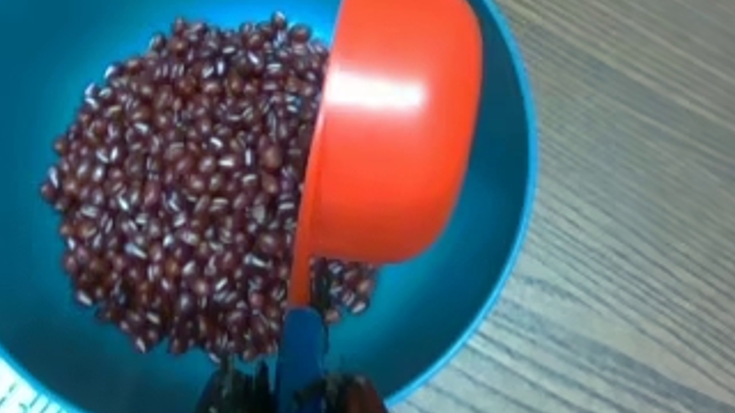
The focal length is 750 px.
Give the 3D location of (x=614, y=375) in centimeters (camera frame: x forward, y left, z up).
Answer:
(30.1, -9.4, -6.4)

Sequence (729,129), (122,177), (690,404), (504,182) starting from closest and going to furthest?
1. (504,182)
2. (122,177)
3. (690,404)
4. (729,129)

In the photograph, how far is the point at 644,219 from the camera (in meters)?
0.31

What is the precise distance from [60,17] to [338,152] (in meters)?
0.15

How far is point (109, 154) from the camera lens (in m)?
0.24

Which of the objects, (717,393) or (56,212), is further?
(717,393)

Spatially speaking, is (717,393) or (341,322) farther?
(717,393)

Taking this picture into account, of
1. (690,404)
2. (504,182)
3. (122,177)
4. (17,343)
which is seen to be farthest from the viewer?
(690,404)

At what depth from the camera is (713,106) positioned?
0.33 meters

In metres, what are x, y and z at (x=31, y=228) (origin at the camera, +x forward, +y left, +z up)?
(0.235, 0.109, -0.007)

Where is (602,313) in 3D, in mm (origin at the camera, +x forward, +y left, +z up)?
(305, -92, -41)

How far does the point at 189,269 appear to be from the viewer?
0.24 metres

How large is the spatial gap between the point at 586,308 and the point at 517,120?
0.12 m

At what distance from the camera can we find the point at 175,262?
0.24 m

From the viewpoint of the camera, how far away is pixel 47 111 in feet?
0.80

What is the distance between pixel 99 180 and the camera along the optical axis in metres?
0.24

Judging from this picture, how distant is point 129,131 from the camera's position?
0.804 feet

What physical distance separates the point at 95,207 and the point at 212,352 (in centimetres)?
6.1

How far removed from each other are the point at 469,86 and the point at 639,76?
21.6 cm

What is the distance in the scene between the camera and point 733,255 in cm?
31.4

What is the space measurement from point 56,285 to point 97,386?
47 millimetres

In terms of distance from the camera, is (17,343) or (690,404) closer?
(17,343)

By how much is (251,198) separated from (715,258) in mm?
193
